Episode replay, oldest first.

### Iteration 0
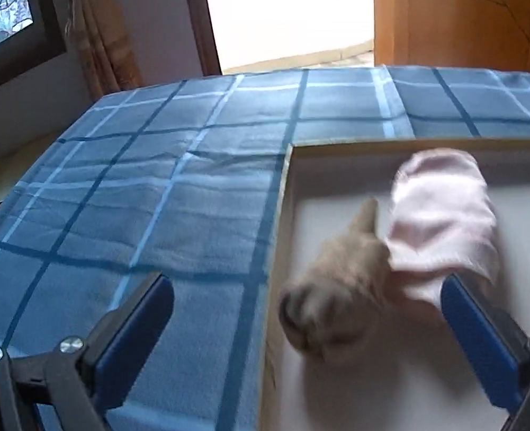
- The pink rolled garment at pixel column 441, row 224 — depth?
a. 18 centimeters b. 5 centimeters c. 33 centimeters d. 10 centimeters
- a. 18 centimeters

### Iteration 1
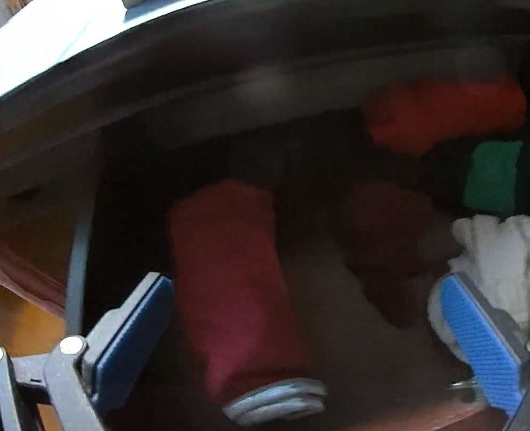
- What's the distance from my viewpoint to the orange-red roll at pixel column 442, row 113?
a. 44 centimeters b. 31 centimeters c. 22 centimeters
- c. 22 centimeters
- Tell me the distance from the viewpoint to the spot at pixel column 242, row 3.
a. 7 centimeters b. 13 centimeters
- b. 13 centimeters
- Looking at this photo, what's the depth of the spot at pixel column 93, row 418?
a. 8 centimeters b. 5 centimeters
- b. 5 centimeters
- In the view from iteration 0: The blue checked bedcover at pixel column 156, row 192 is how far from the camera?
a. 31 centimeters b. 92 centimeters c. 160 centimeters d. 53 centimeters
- a. 31 centimeters

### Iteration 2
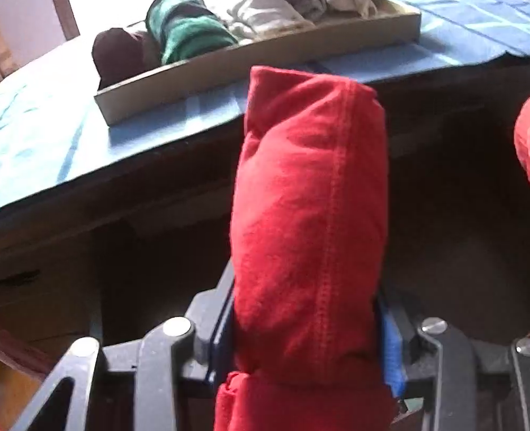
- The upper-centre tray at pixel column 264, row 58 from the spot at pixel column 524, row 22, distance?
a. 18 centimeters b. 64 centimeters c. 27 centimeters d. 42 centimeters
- d. 42 centimeters
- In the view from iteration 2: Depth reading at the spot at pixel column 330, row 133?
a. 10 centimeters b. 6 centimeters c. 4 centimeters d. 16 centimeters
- a. 10 centimeters

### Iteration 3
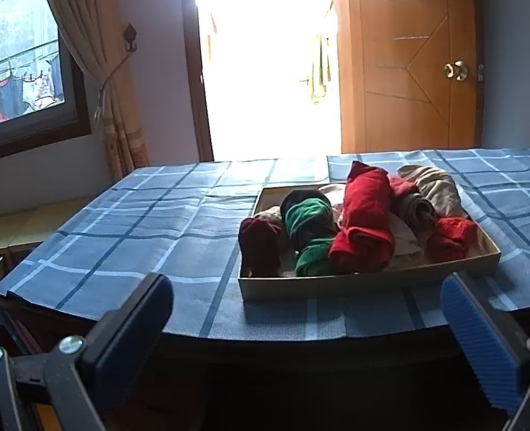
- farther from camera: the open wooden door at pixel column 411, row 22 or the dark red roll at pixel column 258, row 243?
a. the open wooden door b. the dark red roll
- a. the open wooden door
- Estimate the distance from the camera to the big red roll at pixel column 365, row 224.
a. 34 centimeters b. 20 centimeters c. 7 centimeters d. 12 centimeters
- a. 34 centimeters
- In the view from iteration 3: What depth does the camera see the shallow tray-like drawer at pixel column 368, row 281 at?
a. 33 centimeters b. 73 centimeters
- a. 33 centimeters
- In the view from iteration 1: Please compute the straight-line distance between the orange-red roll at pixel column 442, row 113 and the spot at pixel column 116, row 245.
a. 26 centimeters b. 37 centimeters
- a. 26 centimeters
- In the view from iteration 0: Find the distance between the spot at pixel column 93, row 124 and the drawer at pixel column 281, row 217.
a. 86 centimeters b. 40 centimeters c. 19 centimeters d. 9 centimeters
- b. 40 centimeters
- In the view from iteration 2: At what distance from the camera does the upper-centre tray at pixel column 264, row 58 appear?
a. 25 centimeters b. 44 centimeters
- a. 25 centimeters
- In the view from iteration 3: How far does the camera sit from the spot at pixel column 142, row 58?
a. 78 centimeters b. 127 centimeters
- b. 127 centimeters
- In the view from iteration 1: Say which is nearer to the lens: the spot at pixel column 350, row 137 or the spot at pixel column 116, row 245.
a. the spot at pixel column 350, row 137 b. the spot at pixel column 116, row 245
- b. the spot at pixel column 116, row 245
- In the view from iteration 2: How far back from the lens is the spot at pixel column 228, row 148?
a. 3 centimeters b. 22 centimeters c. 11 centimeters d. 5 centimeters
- b. 22 centimeters
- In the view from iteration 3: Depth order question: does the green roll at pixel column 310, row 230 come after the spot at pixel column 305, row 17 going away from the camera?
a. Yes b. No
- b. No
